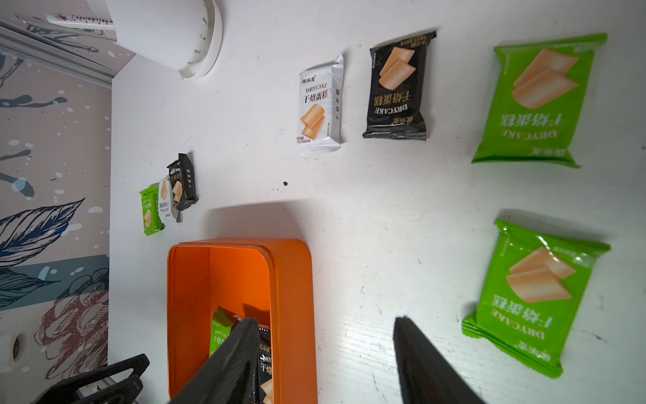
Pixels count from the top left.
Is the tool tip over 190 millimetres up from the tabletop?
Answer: no
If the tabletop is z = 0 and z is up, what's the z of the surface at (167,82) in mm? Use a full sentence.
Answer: Relative to the tabletop, the height of the surface at (167,82) is 0 millimetres.
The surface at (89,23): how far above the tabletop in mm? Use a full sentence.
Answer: Measured up from the tabletop, the surface at (89,23) is at 121 millimetres.
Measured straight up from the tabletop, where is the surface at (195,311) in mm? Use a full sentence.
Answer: Relative to the tabletop, the height of the surface at (195,311) is 22 millimetres.
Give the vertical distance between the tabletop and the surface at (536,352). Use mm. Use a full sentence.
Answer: The surface at (536,352) is 15 millimetres above the tabletop.
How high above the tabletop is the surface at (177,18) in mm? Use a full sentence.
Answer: Relative to the tabletop, the height of the surface at (177,18) is 60 millimetres.
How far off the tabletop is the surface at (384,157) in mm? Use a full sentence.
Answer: The surface at (384,157) is 0 millimetres above the tabletop.
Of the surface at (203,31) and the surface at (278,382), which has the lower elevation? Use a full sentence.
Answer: The one that's lower is the surface at (203,31).
